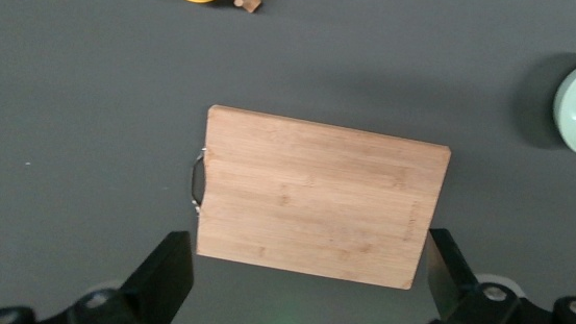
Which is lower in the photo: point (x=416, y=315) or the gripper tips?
Point (x=416, y=315).
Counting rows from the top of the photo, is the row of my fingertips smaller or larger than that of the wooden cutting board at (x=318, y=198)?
Larger.
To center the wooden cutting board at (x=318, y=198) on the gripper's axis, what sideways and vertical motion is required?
1.6 centimetres to the left, then 10.8 centimetres down.
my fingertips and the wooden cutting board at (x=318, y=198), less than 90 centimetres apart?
Yes.
